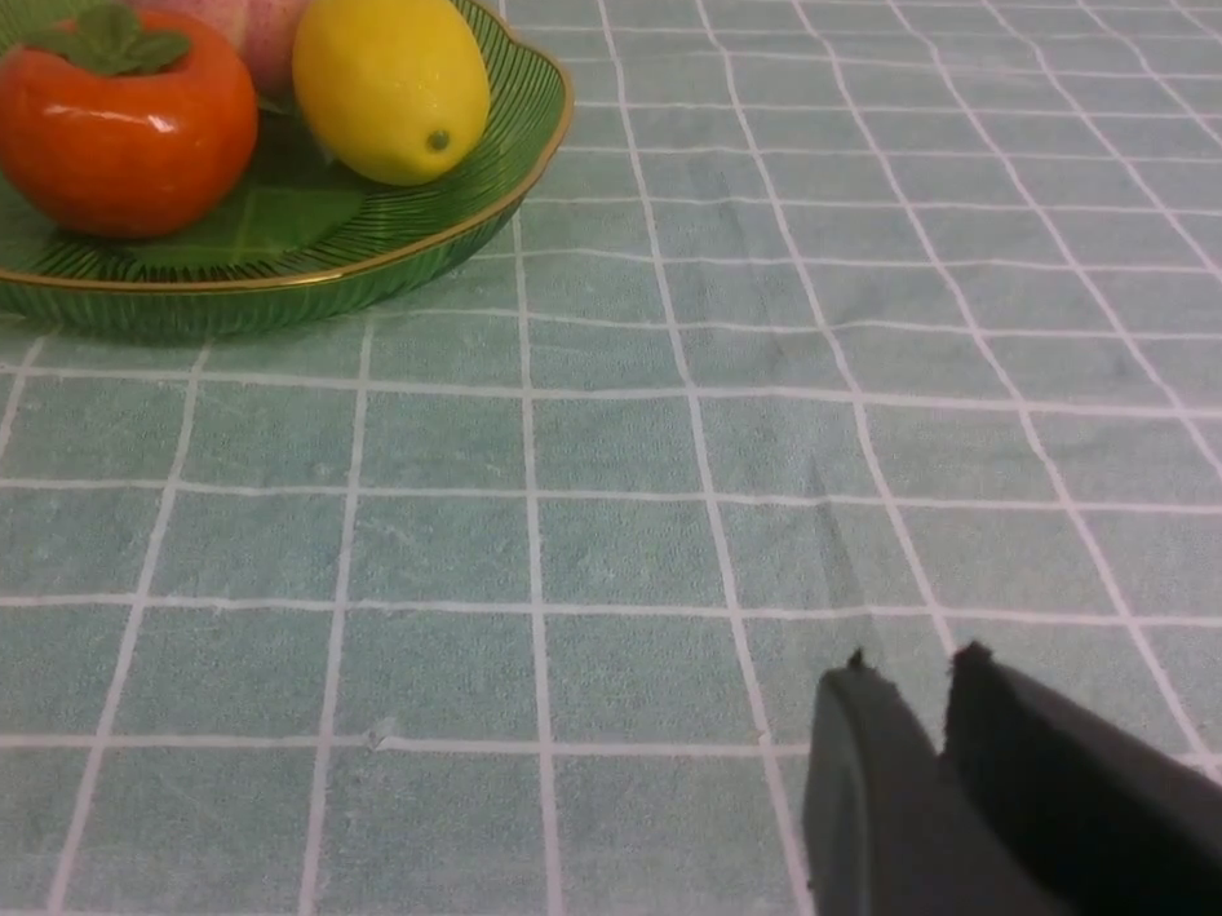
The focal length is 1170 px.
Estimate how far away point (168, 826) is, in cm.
23.8
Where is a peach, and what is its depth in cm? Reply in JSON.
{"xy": [261, 39], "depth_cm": 42.4}
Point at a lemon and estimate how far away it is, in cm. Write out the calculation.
Position in the image: (388, 54)
Opposite edges: (293, 85), (487, 85)
Span in pixels = 487 - 293 = 194 px
Physical span ≈ 6.6 cm
Depth = focal length × physical span / span in pixels = 1170 × 6.6 / 194 = 39.8 cm
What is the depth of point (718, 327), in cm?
37.0
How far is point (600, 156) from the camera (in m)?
0.451
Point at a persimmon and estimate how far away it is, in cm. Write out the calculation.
Position in the image: (118, 97)
Opposite edges: (3, 176), (247, 70)
Span in pixels = √((247 - 3)² + (176 - 70)²) = 266 px
Physical span ≈ 8.4 cm
Depth = focal length × physical span / span in pixels = 1170 × 8.4 / 266 = 36.9 cm
